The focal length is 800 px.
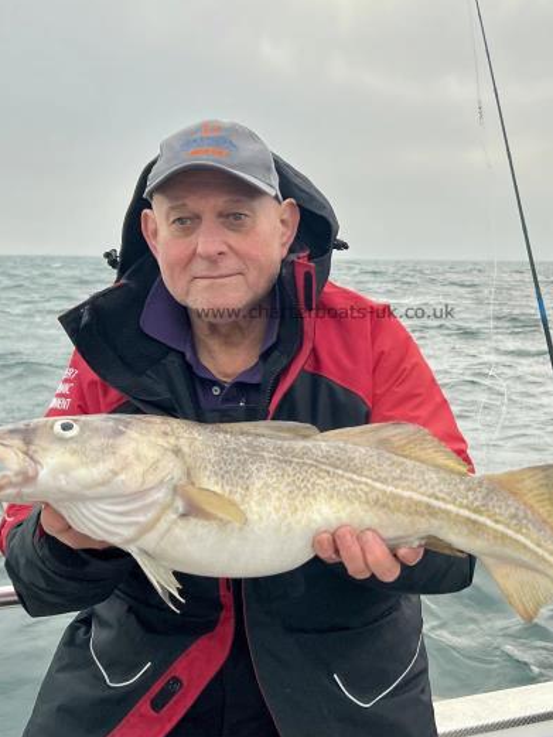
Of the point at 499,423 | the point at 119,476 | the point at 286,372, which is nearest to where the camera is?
the point at 119,476

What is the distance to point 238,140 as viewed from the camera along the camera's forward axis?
7.75ft

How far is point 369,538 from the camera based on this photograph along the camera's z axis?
6.69 ft

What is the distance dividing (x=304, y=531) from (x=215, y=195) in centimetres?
101

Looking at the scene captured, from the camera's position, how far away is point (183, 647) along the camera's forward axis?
2226 millimetres

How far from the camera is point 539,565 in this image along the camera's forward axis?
2069 mm

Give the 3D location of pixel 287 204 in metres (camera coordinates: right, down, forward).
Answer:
(0.04, -0.55, 2.63)

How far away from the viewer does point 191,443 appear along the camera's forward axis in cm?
211

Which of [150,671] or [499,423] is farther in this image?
[499,423]

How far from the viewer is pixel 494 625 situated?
20.3 feet

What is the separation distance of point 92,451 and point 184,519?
0.28 metres

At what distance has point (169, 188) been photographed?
7.89ft

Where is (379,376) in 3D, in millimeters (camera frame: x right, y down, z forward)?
(318, 25, 2449)

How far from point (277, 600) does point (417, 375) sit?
77 centimetres

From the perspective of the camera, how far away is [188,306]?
2406 millimetres

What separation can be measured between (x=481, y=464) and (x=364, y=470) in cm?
835

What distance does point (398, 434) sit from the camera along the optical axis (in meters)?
2.18

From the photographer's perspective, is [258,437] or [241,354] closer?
[258,437]

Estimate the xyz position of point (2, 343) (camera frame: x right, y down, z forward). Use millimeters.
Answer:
(-7255, -709, 21732)

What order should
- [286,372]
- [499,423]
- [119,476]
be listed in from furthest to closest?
[499,423], [286,372], [119,476]

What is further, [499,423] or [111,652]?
[499,423]

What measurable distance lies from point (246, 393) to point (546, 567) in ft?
3.25

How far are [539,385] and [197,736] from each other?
43.2ft
